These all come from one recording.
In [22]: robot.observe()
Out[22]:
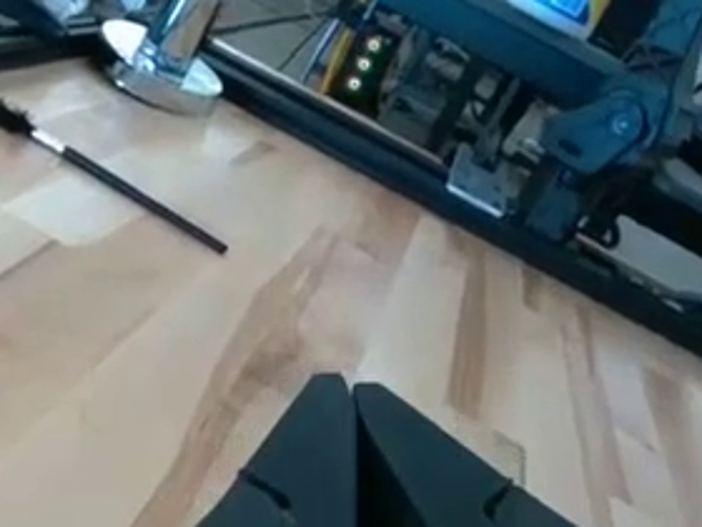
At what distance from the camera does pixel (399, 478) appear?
7.7 centimetres
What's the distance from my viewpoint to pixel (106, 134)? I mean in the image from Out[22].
47.4 centimetres
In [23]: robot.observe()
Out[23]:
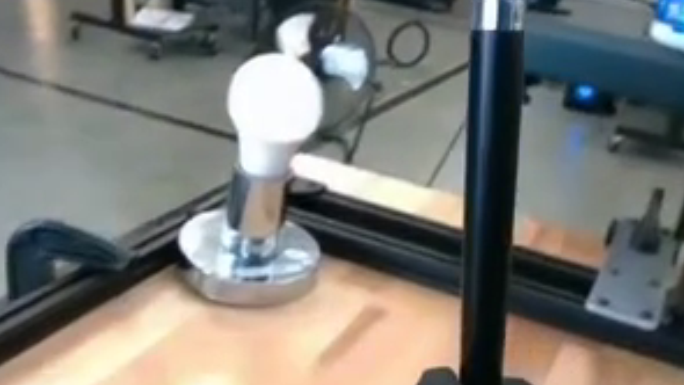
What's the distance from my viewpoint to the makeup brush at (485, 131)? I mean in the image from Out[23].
9.0 centimetres
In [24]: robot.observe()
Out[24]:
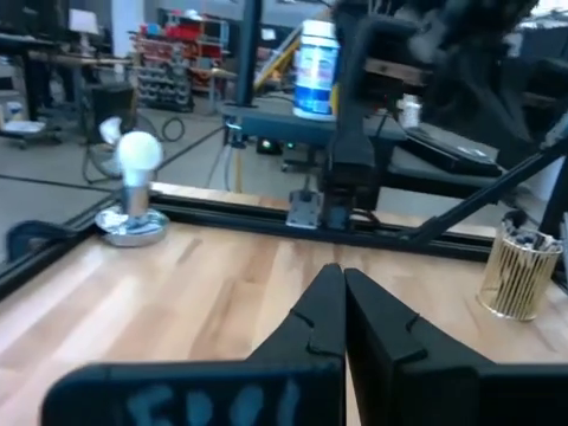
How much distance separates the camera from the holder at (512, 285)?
47.2 centimetres
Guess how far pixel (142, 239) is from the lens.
56.3 centimetres
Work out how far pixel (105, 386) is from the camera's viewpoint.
3.7 centimetres
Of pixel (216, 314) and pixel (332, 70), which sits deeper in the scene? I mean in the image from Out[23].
pixel (332, 70)
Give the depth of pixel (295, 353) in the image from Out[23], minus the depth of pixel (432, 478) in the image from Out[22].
37.9 centimetres
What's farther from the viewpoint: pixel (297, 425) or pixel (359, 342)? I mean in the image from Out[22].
pixel (359, 342)
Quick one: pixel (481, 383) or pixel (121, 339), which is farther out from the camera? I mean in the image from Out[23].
pixel (121, 339)
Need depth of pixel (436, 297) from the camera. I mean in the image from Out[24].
51.0 centimetres
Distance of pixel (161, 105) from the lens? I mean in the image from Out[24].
499.1 centimetres
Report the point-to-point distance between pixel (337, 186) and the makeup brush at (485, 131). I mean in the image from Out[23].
58.6 centimetres
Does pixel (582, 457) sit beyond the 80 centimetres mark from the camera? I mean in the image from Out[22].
no
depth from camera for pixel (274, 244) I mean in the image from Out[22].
45.4 centimetres
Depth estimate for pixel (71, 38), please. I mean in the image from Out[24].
394.3 centimetres
